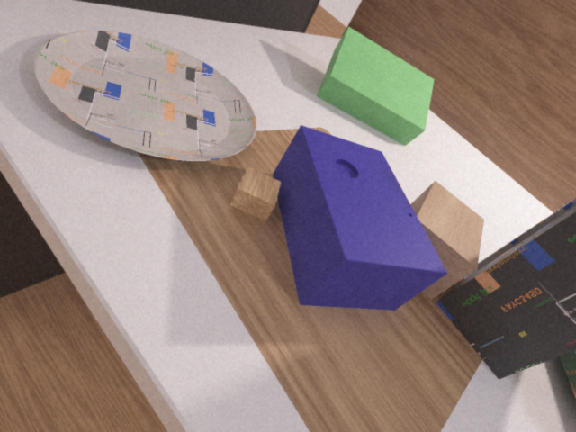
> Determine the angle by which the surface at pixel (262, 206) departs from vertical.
0 degrees
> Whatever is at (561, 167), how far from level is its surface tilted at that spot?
90 degrees
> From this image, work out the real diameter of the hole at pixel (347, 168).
2 cm
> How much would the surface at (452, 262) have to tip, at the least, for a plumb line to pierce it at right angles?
90 degrees
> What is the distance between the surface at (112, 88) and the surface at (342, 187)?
22 cm
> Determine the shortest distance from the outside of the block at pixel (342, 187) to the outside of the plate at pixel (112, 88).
3 cm
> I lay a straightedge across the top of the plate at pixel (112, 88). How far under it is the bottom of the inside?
1 cm
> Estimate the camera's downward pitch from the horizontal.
40 degrees
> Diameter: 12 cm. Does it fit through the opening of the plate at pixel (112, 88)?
yep
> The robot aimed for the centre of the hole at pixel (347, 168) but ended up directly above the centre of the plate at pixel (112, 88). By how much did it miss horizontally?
18 cm
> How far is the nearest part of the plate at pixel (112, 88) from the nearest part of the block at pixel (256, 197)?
2 cm
